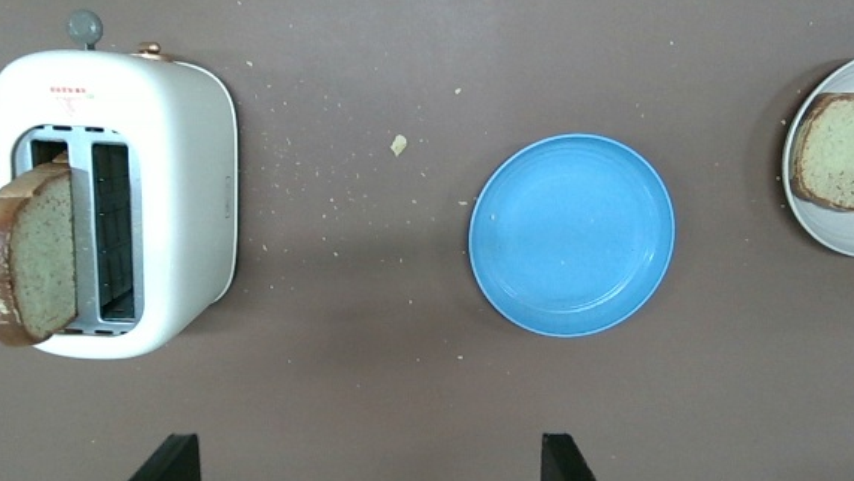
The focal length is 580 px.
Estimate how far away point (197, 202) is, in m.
0.446
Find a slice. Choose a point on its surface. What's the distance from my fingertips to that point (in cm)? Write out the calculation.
Where the fingertips would meet: pixel (373, 446), depth ≈ 16.4 cm
Slice: pixel (24, 251), depth ≈ 34.9 cm
Ahead = object depth − fingertip depth = 34.9 − 16.4 = 18.5 cm
Right of the fingertips ≈ -22.4 cm
Down from the fingertips ≈ -4.8 cm
Straight-line distance = √(ahead² + right² + down²) = √(18.5² + (-22.4)² + (-4.8)²) = 29.4 cm
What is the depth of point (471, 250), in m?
0.553
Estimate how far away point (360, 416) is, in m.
0.611
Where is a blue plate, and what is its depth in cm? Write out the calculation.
Pixel: (572, 220)
Edge pixels: (469, 236), (674, 236)
Size in pixels = 674 − 469 = 205 px
True size ≈ 19.8 cm
Depth = focal length × true size / size in pixels = 580 × 19.8 / 205 = 56.0 cm
